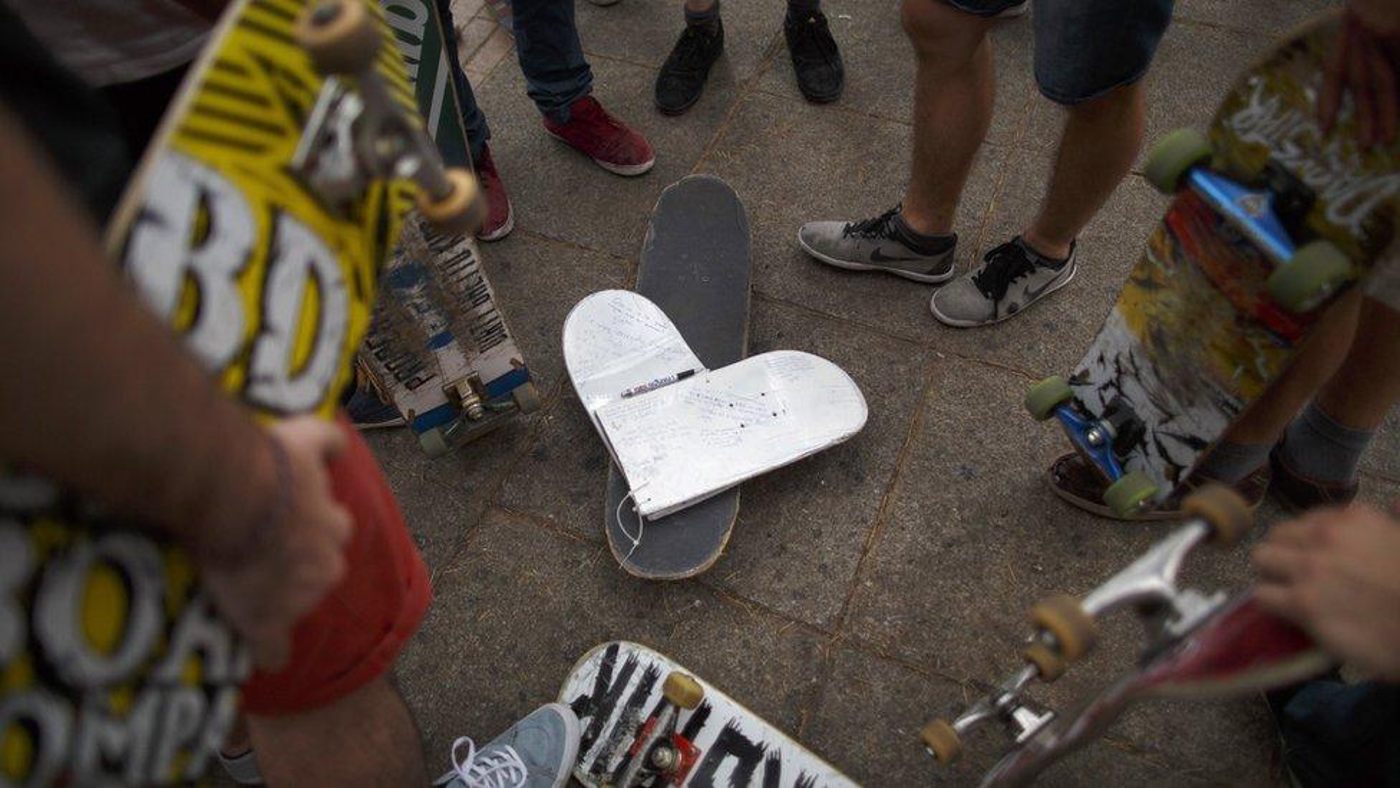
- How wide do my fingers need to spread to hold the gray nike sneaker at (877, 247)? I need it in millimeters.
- 107 mm
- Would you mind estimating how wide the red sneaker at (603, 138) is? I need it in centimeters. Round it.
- 10 cm
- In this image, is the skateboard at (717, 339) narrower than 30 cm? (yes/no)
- yes
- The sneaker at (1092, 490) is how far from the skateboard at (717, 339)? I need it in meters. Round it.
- 0.63 m
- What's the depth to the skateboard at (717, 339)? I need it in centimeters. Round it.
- 156 cm
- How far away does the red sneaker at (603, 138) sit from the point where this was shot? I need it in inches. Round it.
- 73 in
